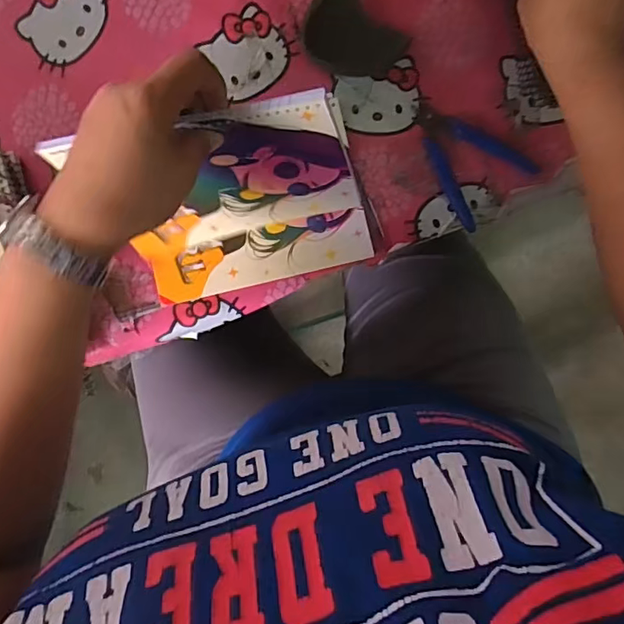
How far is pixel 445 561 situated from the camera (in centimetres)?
21.7

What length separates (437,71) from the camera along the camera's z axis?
0.452 meters

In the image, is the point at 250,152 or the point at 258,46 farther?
the point at 258,46

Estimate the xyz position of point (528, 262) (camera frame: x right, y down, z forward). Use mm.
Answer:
(482, -113, 1154)

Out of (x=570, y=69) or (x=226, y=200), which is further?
(x=226, y=200)

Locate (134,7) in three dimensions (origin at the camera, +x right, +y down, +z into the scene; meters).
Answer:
(-0.161, -0.277, 0.451)

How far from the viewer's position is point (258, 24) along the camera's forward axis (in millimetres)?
451

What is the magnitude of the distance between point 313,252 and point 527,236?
2.742 ft

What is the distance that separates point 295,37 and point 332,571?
42.3 centimetres

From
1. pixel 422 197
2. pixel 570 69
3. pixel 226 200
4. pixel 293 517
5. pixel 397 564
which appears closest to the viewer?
pixel 397 564

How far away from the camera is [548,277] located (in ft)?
3.659

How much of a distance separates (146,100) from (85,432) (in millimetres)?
1116

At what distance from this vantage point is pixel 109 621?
229 millimetres

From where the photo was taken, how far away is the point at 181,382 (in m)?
0.571

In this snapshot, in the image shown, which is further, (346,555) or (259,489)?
(259,489)

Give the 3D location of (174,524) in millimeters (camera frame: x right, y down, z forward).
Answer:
(-69, 105, 263)

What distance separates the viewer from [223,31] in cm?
45.3

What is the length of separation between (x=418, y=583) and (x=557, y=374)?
1.086 m

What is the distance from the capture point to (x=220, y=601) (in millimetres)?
228

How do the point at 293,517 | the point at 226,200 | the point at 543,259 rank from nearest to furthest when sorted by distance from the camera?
the point at 293,517 < the point at 226,200 < the point at 543,259

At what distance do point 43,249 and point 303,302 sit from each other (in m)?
0.907

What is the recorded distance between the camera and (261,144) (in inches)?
13.64

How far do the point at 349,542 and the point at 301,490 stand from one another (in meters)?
0.038
